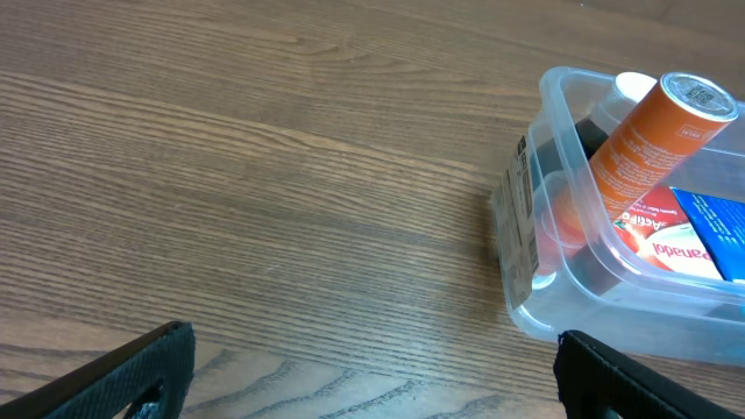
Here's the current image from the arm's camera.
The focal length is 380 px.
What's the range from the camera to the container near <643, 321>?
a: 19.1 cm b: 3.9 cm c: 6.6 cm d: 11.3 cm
a: 19.1 cm
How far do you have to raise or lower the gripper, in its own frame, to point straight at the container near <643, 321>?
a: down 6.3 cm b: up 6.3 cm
a: down 6.3 cm
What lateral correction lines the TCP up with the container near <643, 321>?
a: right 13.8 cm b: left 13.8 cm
a: right 13.8 cm
